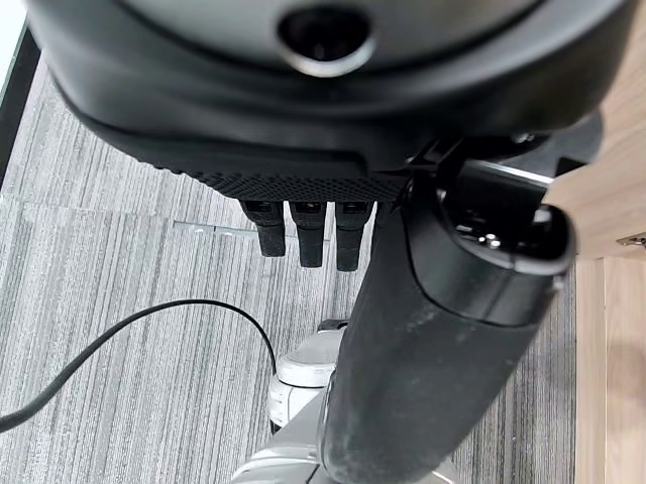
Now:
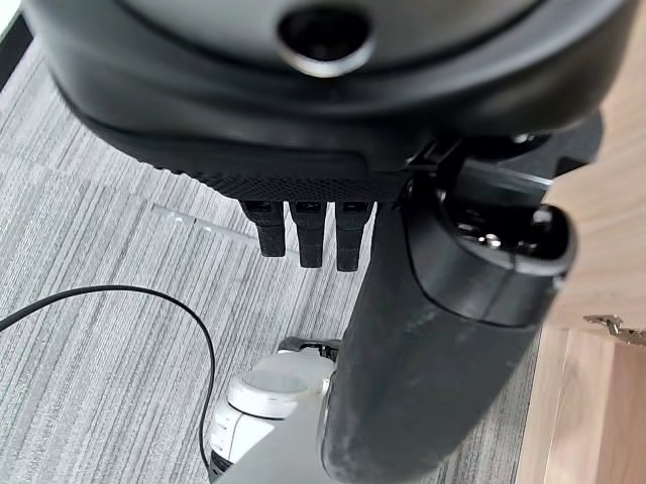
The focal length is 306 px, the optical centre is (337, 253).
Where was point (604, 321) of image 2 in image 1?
[638, 240]
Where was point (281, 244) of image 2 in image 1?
on the gripper
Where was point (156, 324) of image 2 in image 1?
[201, 331]
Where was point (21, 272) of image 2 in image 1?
[70, 308]
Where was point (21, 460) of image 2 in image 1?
[108, 477]
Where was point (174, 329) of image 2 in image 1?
[218, 332]
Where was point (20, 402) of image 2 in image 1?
[96, 426]
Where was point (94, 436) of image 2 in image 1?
[167, 443]
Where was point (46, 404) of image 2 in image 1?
[119, 423]
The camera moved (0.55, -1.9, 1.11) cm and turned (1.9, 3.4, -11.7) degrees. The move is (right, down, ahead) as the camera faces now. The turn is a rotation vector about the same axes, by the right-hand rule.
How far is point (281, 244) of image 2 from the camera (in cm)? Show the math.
Same point in image 1: it moves with the camera, so can't triangulate
Depth ~ 17.1 cm
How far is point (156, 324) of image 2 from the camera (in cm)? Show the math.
Same point in image 1: (201, 331)
Lens distortion: small
With the camera's turn undone = (201, 331) rotated by (-1.9, -3.4, 11.7) degrees = (163, 312)
Shift in y = 312 - 324 = -12 px
Pixels from centre = 312 - 253 = 59 px
Depth = (focal length * move down - pixels from centre * move ahead) / shift = (306 * (-1.9) - 59 * 1.11) / (-12) = (-581.4 - 65.49) / (-12) = -646.89 / (-12) = 53.9 cm
